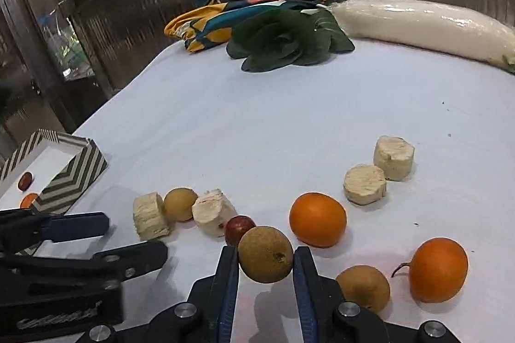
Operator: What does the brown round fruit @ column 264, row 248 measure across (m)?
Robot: approx. 0.023 meters
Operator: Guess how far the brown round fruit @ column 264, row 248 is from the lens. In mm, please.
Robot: approx. 113 millimeters
